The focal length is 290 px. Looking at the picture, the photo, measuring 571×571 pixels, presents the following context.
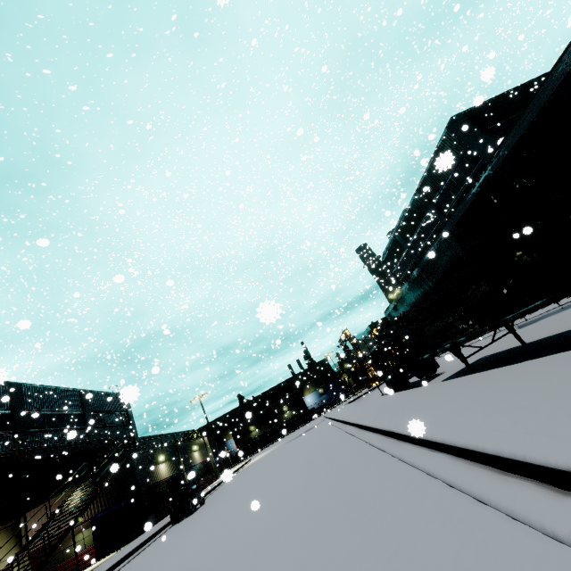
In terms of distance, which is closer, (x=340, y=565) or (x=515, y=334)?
(x=340, y=565)

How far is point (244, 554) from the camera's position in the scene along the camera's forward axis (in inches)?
199

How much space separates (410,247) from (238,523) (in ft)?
116

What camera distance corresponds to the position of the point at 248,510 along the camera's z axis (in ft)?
27.9

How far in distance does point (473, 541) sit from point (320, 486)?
16.4ft

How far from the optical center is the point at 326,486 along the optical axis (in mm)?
6312

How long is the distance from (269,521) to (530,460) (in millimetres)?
5746

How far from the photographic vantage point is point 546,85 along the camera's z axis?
430cm

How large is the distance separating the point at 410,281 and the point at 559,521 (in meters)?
9.39

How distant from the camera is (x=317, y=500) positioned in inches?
227

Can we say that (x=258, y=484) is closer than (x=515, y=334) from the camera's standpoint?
No

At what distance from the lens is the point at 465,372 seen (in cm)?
1209

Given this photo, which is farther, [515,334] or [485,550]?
[515,334]

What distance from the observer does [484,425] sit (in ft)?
12.4

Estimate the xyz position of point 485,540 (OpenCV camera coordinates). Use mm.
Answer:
(1592, 2025, 2270)

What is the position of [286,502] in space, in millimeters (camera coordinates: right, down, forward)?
(32, 5234, 6879)

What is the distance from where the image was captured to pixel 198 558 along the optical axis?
651cm

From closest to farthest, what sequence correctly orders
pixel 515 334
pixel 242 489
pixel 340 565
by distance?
pixel 340 565, pixel 515 334, pixel 242 489

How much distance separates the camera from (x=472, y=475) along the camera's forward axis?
313cm

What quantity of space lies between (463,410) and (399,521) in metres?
2.50

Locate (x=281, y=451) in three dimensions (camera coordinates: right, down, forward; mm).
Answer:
(-346, 14266, 24609)

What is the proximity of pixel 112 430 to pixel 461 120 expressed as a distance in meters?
46.9

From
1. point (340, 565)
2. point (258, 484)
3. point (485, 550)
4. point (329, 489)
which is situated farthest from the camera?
point (258, 484)
